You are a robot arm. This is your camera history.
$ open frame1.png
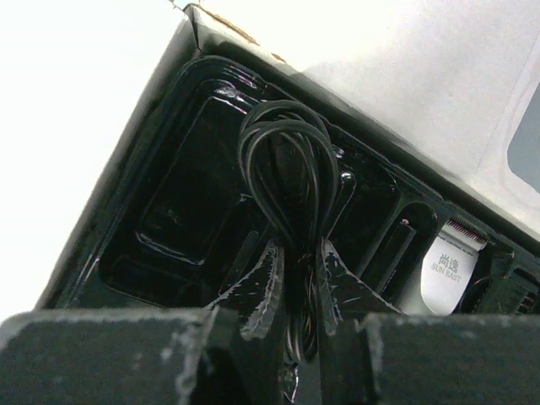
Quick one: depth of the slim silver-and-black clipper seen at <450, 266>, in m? 0.187 metres
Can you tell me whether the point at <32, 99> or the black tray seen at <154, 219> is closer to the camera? the point at <32, 99>
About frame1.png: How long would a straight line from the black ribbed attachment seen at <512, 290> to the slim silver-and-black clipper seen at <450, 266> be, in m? 0.042 metres
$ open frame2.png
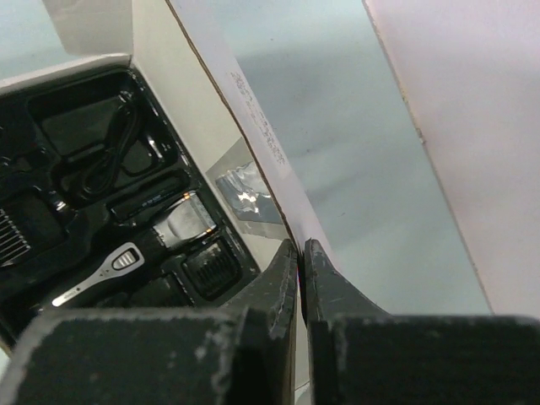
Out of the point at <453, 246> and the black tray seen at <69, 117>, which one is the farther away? the point at <453, 246>
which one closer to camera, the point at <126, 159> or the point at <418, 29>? the point at <126, 159>
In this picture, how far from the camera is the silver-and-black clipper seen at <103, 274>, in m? 0.326 metres
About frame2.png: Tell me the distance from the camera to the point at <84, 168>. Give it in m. 0.337 metres
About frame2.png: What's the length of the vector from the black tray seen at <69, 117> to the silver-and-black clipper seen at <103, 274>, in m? 0.147 metres
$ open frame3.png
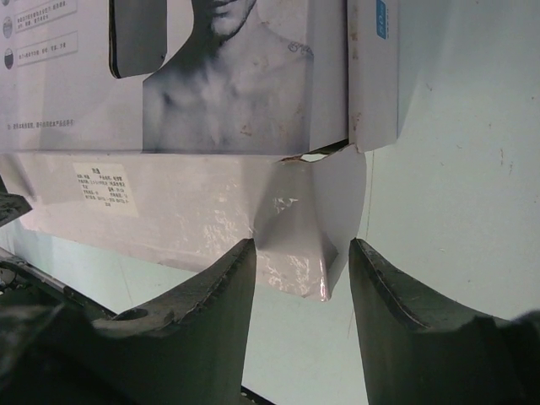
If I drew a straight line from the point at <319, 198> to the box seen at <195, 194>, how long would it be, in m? 0.058 metres
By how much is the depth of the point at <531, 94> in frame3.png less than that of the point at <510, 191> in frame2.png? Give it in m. 0.406 metres
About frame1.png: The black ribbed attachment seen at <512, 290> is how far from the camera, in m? 0.191 metres
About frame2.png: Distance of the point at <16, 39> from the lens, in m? 0.371 metres
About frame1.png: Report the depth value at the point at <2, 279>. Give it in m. 0.130 metres
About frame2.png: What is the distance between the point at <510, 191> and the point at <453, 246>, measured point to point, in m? 0.137 metres
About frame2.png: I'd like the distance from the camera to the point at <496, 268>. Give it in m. 0.639 metres
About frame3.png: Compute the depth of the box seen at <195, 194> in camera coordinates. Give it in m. 0.162 metres
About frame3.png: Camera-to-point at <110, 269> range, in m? 0.414 metres
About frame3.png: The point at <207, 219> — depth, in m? 0.163 metres
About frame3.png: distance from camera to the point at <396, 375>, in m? 0.072 metres
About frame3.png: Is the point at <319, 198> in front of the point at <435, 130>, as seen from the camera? yes
